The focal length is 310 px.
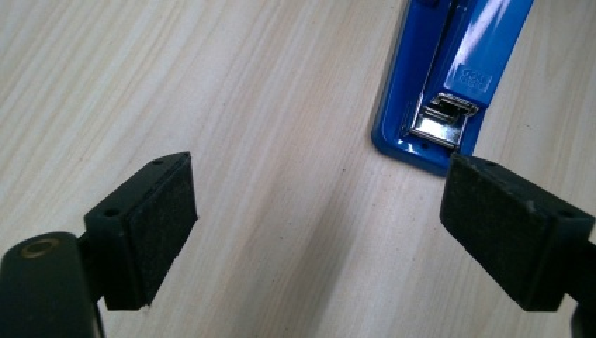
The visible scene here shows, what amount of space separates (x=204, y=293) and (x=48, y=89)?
0.128 meters

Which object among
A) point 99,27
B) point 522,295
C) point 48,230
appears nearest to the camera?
point 522,295

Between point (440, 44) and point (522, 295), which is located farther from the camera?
point (440, 44)

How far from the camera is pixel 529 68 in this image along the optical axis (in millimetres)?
174

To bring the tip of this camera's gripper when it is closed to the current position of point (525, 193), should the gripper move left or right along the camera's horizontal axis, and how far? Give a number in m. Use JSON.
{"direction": "right", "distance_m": 0.045}

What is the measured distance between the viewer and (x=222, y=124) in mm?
154

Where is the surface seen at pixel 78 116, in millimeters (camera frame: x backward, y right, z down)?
(-150, -109, -26)

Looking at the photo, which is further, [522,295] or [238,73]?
[238,73]

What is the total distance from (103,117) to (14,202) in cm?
5.4

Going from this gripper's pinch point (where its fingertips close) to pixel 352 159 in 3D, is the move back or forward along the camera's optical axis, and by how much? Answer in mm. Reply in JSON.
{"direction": "forward", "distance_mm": 43}

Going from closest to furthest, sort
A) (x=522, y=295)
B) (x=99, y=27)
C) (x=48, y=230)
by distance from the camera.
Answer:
(x=522, y=295) → (x=48, y=230) → (x=99, y=27)

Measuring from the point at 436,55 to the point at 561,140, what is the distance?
0.089 meters

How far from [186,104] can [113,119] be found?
0.036 m

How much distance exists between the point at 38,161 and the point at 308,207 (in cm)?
13.1

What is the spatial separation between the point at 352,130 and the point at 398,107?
0.082 ft

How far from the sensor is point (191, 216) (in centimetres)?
9.5

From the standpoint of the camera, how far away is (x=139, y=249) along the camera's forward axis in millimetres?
66

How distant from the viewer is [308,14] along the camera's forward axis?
6.70 inches

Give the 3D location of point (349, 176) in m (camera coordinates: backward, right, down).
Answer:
(-0.153, 0.026, 0.004)

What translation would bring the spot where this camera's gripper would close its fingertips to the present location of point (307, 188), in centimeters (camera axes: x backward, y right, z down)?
(-3.9, -0.5, 0.7)

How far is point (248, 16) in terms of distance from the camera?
16.7 centimetres

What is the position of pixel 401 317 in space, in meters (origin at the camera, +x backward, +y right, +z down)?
(-0.141, 0.048, 0.069)

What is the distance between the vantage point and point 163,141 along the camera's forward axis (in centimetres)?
15.0

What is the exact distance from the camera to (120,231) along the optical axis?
6.2 cm

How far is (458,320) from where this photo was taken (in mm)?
142

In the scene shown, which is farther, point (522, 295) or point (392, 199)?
point (392, 199)

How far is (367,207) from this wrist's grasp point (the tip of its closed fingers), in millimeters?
49
